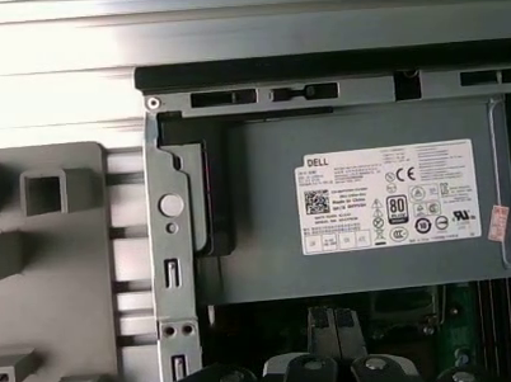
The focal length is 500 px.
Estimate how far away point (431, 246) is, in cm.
21.5
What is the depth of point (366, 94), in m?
0.207
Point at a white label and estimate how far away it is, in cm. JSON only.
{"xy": [394, 196], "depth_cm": 21.5}
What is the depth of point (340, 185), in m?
0.215
